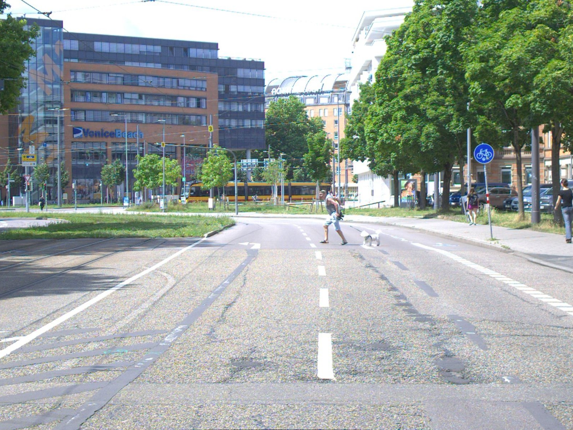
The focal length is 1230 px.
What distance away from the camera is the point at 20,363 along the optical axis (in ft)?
37.1

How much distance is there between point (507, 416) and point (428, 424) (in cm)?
62

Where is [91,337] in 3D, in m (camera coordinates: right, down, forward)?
(-2.11, 1.32, 13.28)

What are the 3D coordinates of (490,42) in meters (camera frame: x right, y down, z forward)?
(6.96, -5.85, 41.96)

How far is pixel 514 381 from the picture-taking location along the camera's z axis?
34.2 ft

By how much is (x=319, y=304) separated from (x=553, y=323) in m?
3.51

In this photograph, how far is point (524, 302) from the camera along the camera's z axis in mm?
17928

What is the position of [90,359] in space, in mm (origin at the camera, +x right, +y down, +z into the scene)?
(-1840, 1345, 11497)

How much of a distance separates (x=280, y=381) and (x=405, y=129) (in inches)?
2301

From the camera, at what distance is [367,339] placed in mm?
13046

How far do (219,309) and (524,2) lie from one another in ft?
92.5

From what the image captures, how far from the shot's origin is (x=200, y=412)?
8886 millimetres

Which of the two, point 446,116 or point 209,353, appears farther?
point 446,116

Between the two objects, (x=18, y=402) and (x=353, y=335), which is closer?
(x=18, y=402)

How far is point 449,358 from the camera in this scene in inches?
467

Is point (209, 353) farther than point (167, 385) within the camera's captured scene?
Yes

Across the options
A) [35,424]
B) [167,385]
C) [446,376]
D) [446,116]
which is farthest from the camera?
[446,116]

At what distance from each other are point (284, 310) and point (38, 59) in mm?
37693

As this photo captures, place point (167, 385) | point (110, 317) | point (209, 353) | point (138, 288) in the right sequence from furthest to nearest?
1. point (138, 288)
2. point (110, 317)
3. point (209, 353)
4. point (167, 385)

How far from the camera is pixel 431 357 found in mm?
11770

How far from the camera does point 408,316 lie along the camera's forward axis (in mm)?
15692

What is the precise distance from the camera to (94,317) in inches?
608

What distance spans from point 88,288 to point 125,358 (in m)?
8.25
